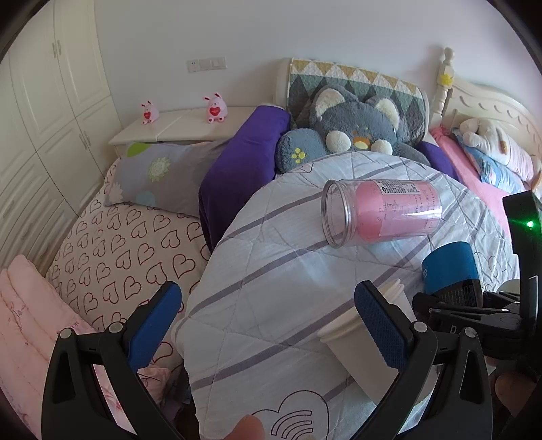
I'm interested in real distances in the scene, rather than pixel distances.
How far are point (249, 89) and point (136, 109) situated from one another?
96.3 cm

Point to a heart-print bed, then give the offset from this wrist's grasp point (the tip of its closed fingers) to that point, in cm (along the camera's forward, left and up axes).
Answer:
(119, 250), offset (59.2, 62.7, -8.4)

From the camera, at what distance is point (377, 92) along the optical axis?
69.6 centimetres

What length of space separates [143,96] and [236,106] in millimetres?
766

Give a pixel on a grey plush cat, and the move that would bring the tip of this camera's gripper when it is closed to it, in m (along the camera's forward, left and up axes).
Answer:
[352,135], offset (0.573, -0.331, 0.369)

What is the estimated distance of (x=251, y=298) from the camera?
180mm

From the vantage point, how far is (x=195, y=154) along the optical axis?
0.820 m

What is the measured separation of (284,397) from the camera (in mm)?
121

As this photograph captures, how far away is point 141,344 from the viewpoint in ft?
0.206

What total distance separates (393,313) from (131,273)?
2.721ft

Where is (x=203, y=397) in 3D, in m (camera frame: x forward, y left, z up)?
(0.124, 0.053, -0.147)

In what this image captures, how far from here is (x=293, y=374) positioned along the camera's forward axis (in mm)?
135

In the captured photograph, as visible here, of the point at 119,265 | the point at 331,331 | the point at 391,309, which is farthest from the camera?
the point at 119,265

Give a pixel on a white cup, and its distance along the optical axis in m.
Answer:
(366,342), 0.105 m

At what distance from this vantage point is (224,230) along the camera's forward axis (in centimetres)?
57.1

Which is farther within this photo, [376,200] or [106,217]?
[106,217]

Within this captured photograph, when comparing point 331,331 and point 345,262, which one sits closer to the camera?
point 331,331

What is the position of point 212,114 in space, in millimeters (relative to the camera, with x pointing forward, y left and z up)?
(967, 281, 570)

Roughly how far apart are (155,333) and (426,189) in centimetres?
26.4

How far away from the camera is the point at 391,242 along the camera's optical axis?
0.701ft
